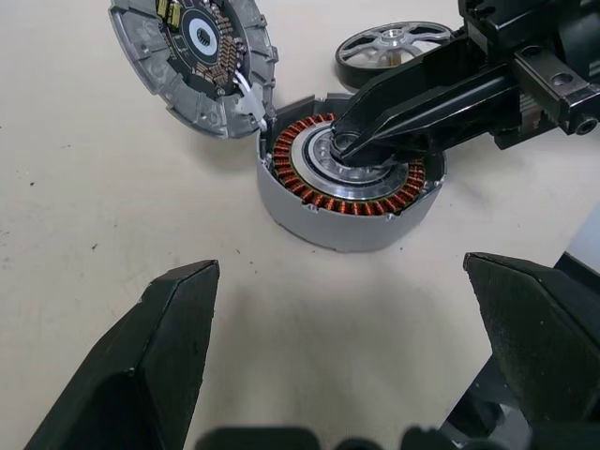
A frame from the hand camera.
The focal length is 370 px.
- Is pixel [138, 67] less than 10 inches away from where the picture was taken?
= yes
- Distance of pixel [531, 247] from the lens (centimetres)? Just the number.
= 18.4
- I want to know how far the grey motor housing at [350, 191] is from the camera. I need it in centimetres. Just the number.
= 16.2
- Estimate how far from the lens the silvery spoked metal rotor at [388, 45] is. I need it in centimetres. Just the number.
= 24.9
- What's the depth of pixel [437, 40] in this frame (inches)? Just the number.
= 9.8
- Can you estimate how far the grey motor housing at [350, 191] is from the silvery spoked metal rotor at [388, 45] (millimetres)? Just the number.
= 144
